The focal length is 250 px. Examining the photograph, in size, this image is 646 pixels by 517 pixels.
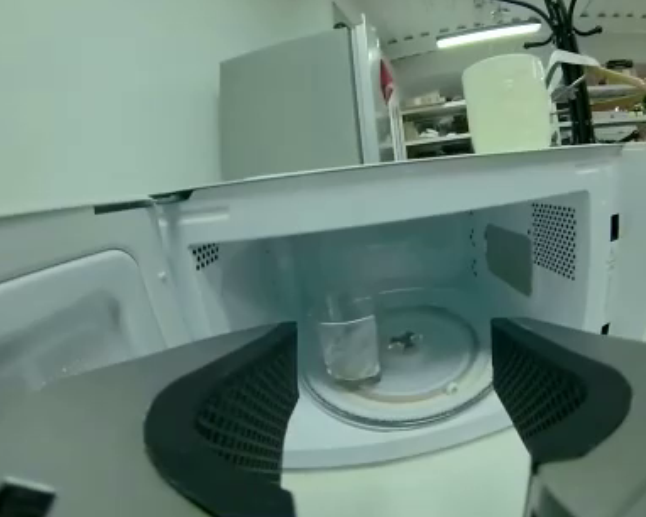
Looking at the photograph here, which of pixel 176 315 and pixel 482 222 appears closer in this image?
pixel 176 315

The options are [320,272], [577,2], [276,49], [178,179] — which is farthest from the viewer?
[577,2]

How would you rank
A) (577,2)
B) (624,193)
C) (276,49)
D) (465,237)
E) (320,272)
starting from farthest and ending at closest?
(577,2) > (276,49) > (320,272) > (465,237) > (624,193)

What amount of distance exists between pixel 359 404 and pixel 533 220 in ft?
0.810

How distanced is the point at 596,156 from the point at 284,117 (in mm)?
790

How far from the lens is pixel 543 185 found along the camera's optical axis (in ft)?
0.393

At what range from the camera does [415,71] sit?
2.861 m

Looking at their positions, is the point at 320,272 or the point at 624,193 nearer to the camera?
the point at 624,193

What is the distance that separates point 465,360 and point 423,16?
138.73 inches

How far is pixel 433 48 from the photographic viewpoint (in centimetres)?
244.9

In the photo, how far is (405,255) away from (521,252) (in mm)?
201

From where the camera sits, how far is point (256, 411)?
0.077 metres

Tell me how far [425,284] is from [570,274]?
257 millimetres

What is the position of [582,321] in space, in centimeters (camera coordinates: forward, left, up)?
(14.8, -20.8, -7.0)

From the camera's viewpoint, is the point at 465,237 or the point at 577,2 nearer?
the point at 465,237

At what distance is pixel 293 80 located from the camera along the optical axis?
67.7 centimetres

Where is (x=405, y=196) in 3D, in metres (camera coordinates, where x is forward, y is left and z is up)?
(0.136, -0.045, 0.034)

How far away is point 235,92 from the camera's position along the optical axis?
0.764 metres

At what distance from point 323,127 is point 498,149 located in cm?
60.8

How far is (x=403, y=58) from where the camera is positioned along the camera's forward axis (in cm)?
283.8

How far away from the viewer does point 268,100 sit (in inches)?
28.73

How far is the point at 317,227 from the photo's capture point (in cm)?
14.8

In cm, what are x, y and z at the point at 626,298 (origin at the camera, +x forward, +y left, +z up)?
(12.2, -24.1, -5.4)
